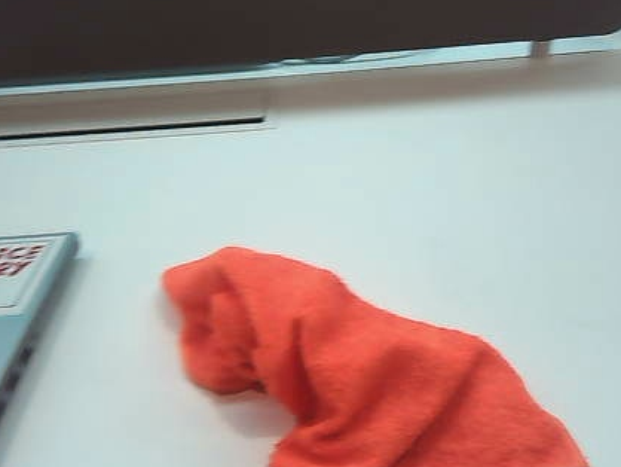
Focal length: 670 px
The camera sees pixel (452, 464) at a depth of 30.8cm.
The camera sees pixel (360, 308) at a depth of 34.0cm.
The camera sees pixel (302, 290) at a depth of 33.1cm.
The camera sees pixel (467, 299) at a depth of 42.1cm.
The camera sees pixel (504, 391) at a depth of 32.8cm.
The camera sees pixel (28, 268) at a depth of 44.0cm.
